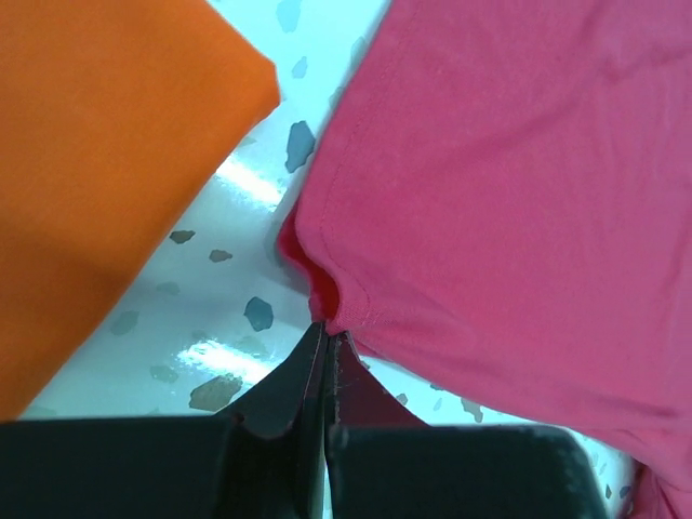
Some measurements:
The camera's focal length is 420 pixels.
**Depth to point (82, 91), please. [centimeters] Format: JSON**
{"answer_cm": 11.4}

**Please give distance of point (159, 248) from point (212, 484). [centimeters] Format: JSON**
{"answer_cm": 14.2}

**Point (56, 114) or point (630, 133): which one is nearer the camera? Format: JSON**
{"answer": "point (56, 114)"}

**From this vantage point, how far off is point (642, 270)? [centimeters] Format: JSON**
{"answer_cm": 32.2}

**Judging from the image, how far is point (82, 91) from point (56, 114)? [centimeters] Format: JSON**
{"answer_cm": 0.9}

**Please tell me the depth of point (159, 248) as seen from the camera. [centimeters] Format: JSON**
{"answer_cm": 15.8}

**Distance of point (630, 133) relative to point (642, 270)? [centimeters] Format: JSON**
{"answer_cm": 10.7}

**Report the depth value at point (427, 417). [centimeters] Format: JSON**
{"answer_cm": 24.2}

